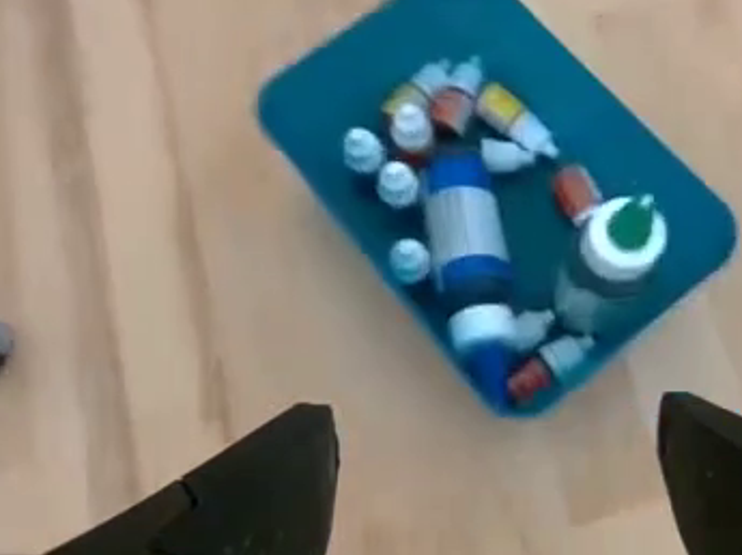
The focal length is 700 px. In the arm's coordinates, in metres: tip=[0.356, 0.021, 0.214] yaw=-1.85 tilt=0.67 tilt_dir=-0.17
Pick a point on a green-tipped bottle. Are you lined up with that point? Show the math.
Green-tipped bottle: pixel (618, 246)
Going straight down, the gripper lands at: (496, 486)
Error right in the image ≈ 0.044 m
Error up in the image ≈ 0.076 m
Image right, in the arm's axes = (cos(yaw), sin(yaw)) = (cos(-1.85), sin(-1.85)) = (-0.276, -0.961)
Image up, in the arm's axes = (-sin(yaw), cos(yaw)) = (0.961, -0.276)
Move = error right · image right + error up · image up = 0.044 · (-0.276, -0.961) + 0.076 · (0.961, -0.276) = (0.061, -0.063) m
New position = tip + move = (0.356, 0.021) + (0.061, -0.063) = (0.417, -0.042) m
Length of the move = √(0.061² + (-0.063)²) = 0.088 m
Lined up (within 0.02 m)? 0.088 ≥ 0.02, so no
